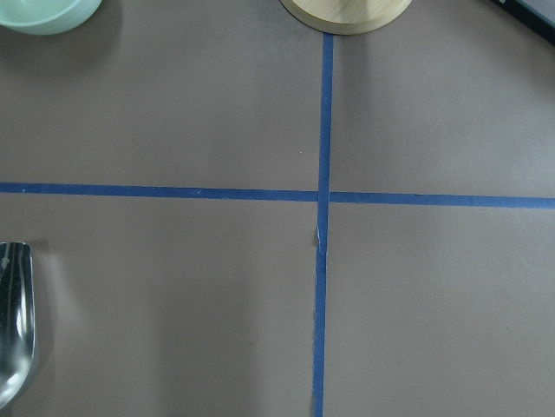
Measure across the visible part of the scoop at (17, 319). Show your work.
Actual size ≈ 13.5 cm
Opposite edges: (17, 242), (17, 393)
Size in the image = 393 − 242 = 151 px
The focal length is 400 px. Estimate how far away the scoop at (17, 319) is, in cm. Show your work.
Depth = focal length × actual size ÷ size in the image = 400 × 13.5 ÷ 151 = 35.8 cm
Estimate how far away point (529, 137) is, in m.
0.378
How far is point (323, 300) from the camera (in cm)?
37.3
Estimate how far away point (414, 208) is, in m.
0.377
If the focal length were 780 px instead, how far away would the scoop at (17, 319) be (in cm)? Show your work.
Depth = focal length × actual size ÷ size in the image = 780 × 13.5 ÷ 151 = 69.7 cm
